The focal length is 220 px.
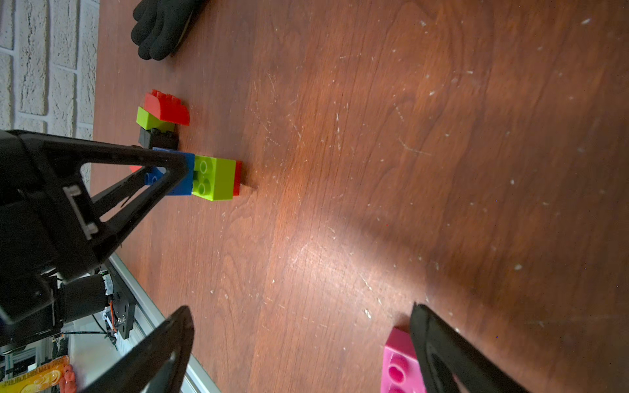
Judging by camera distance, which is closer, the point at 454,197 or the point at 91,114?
the point at 454,197

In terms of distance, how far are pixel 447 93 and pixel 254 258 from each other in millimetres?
179

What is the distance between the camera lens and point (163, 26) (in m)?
0.254

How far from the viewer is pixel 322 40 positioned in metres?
0.155

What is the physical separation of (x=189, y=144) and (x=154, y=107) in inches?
1.95

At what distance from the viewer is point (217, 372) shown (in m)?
0.233

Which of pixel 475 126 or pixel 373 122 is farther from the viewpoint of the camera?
pixel 373 122

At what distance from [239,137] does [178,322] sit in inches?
6.03

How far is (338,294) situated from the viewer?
0.497 ft

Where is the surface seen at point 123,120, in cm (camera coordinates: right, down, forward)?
(-31.7, -11.9, 38.8)

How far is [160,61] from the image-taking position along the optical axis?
0.970ft

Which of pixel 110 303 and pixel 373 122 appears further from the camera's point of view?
pixel 110 303

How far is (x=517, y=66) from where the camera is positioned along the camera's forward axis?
100mm

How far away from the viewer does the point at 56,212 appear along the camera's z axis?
0.115m

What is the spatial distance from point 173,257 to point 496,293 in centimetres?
31.4

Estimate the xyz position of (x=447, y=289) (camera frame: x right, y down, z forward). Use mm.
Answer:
(76, 48, 116)

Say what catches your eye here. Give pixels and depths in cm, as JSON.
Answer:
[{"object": "blue brick", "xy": [184, 184], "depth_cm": 17.9}, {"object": "pink brick", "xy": [399, 364], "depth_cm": 10.7}]

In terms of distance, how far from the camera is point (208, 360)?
24.2 centimetres
